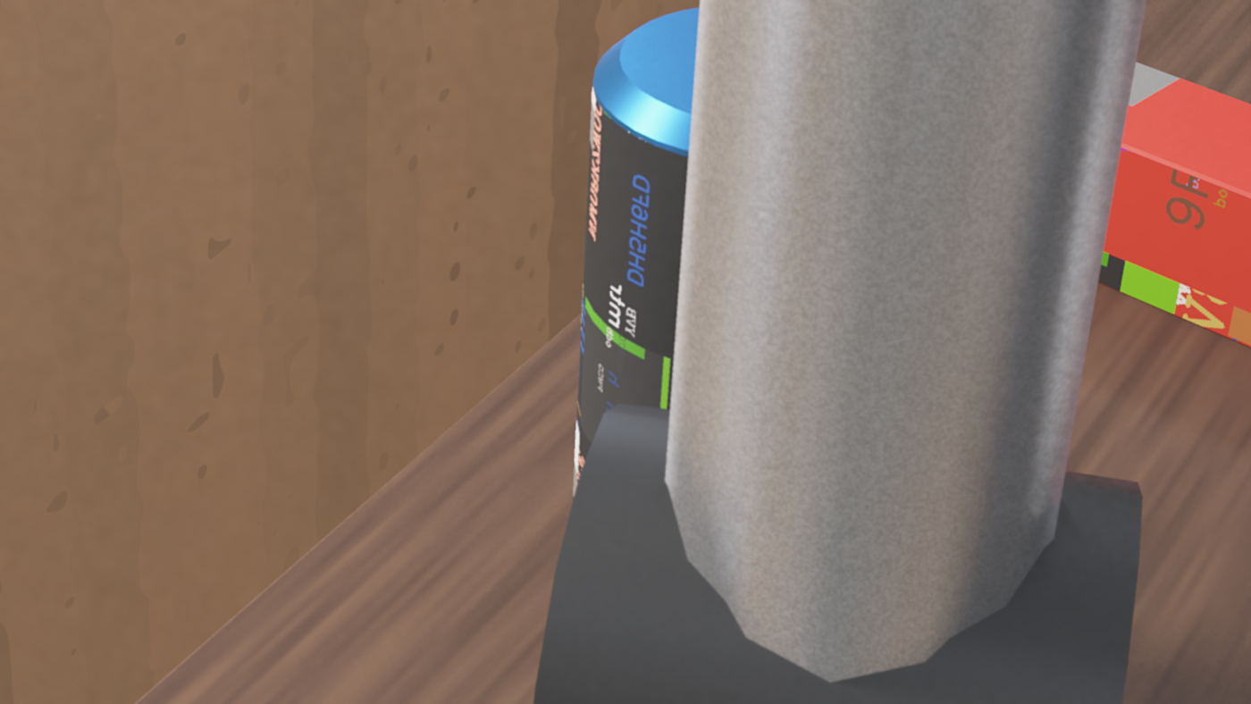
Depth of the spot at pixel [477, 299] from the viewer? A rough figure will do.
47 in
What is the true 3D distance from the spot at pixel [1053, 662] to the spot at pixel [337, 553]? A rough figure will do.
9 in
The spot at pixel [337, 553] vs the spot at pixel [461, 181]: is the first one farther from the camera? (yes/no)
No
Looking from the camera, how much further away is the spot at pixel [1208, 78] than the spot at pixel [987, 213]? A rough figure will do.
18 in
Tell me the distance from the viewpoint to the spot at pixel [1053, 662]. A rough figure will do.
12 in
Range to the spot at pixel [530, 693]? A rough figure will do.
19 in
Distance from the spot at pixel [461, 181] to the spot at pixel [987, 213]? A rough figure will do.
35 in
